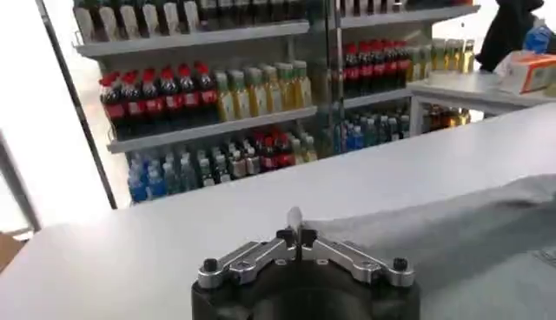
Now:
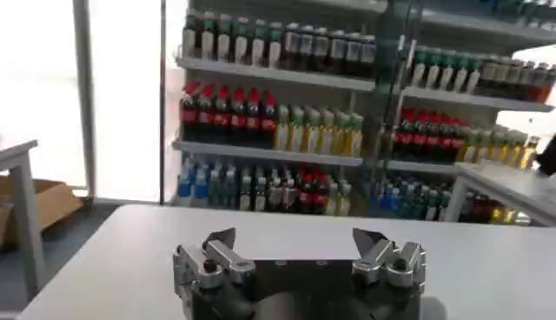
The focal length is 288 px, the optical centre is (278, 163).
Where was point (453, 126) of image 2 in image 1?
[396, 49]
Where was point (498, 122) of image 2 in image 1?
[433, 35]
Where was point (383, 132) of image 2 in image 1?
[330, 73]
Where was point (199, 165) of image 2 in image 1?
[148, 163]
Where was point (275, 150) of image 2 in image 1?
[225, 121]
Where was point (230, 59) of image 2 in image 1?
[143, 34]
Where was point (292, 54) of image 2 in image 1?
[211, 11]
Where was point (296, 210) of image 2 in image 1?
hidden
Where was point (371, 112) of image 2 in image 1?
[313, 55]
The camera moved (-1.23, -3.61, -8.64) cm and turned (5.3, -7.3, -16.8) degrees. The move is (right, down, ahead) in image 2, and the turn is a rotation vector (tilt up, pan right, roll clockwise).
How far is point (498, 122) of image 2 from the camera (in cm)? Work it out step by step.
In image 1: (433, 35)
Lens distortion: small
With the camera's turn undone = (433, 35) rotated by (-5.3, 7.3, 16.8) degrees = (507, 113)
Parallax in x = 507 - 498 = 9 px, too small to triangulate
Depth ~ 178.6 cm
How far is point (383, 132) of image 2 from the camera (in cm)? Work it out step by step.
In image 1: (330, 73)
Lens distortion: small
With the camera's turn undone = (330, 73) rotated by (-5.3, 7.3, 16.8) degrees = (388, 123)
Parallax in y = 123 - 132 = -9 px, too small to triangulate
Depth ~ 125.7 cm
